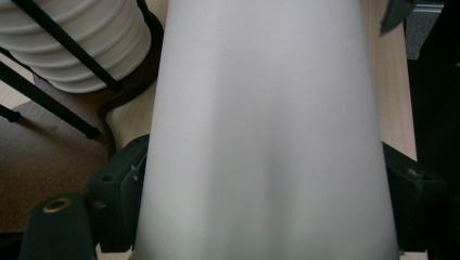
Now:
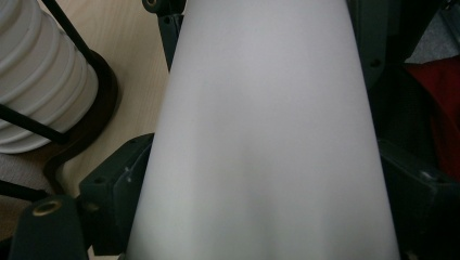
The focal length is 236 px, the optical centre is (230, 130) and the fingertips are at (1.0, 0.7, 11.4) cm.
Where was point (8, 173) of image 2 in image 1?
[68, 110]
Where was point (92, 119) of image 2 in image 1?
[143, 72]
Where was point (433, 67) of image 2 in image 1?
out of view
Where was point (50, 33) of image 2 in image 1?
out of view
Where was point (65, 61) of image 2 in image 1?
[129, 13]
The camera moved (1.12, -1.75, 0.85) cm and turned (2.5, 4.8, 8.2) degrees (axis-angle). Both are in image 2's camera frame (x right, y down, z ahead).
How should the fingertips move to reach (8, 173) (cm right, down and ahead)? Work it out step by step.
Same point in image 1: (68, 110)
Lens distortion: small
With the camera's turn undone = (68, 110) rotated by (-2.5, -4.8, -8.2) degrees = (37, 146)
Parallax in x = 37 − 8 = 29 px
Pixels from centre = 37 − 230 = -193 px
Depth = (focal length × move right − pixels from centre × move ahead) / parallax = (236 × 1.12 − (-193) × 0.85) / 29 = (264.32 − (-164.05)) / 29 = 428.37 / 29 = 14.8 cm
Right of the camera ≈ -14.1 cm
Down from the camera ≈ 2.8 cm
From the fingertips = (right, down, depth) − fingertips = (-14.1, 2.8, 14.8) − (1.0, 0.7, 11.4) = (-15.1, 2.1, 3.4) cm
Between the fingers? no
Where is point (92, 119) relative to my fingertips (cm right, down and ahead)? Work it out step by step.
Same point in image 1: (143, 72)
Lens distortion: small
With the camera's turn undone = (143, 72) rotated by (-2.5, -4.8, -8.2) degrees = (114, 96)
Parallax in y = 96 − 119 = -23 px
Pixels from centre = 96 − 130 = -34 px
Depth = (focal length × move down − pixels from centre × move ahead) / parallax = (236 × (-1.75) − (-34) × 0.85) / (-23) = (-413 − (-28.9)) / (-23) = -384.1 / (-23) = 16.7 cm
Right of the camera = (x − centre x) × depth / focal length = (92 − 230) × 16.7 / 236 = -9.8 cm
Down from the camera = (y − centre y) × depth / focal length = (119 − 130) × 16.7 / 236 = -0.8 cm
From the fingertips = (right, down, depth) − fingertips = (-9.8, -0.8, 16.7) − (1.0, 0.7, 11.4) = (-10.8, -1.5, 5.3) cm
Between the fingers? no
